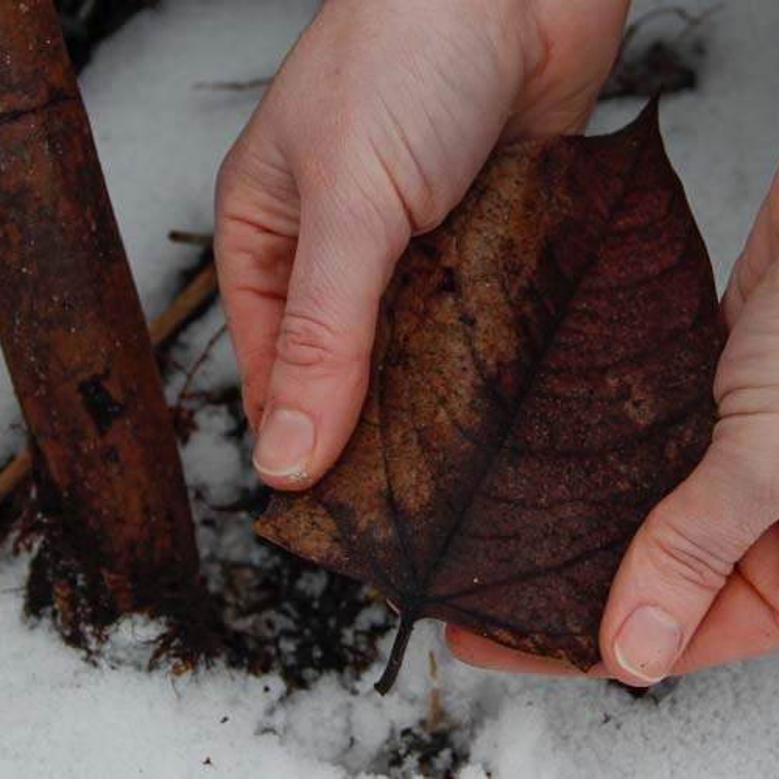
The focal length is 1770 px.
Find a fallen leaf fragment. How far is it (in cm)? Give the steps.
Pixel: (524, 398)
Endpoints: (384, 687), (655, 103)
Size in pixels = sqrt((655 - 384)^2 + (687 - 103)^2) = 644 px
Physical size ≈ 13.6 cm
Depth = focal length * physical size / size in pixels = 1770 * 13.6 / 644 = 37.4 cm
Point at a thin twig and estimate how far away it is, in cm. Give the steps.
Pixel: (234, 84)
Endpoints: (193, 86), (271, 80)
Size in pixels = sqrt((271 - 193)^2 + (86 - 80)^2) = 78 px
Physical size ≈ 2.3 cm
Depth = focal length * physical size / size in pixels = 1770 * 2.3 / 78 = 52.2 cm
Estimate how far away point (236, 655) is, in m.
0.434
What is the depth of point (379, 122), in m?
0.389
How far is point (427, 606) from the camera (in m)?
0.371
